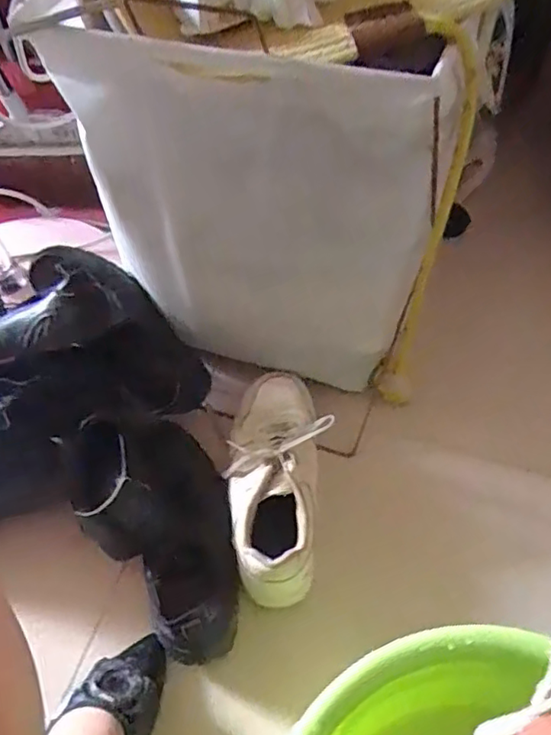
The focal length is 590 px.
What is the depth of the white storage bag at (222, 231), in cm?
60.2
